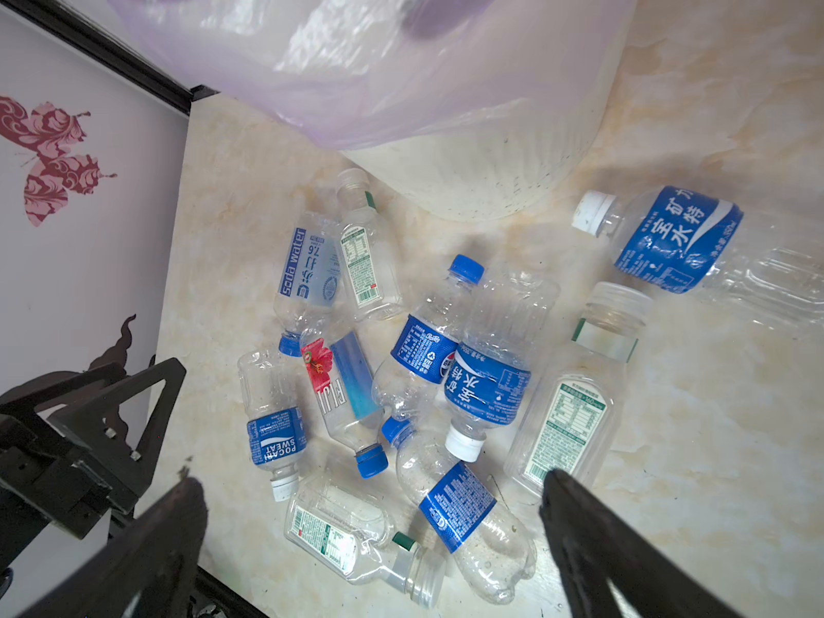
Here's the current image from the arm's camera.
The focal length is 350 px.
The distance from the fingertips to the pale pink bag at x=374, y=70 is 12.3cm.
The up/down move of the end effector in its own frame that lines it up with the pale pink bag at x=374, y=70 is 9.8cm up.
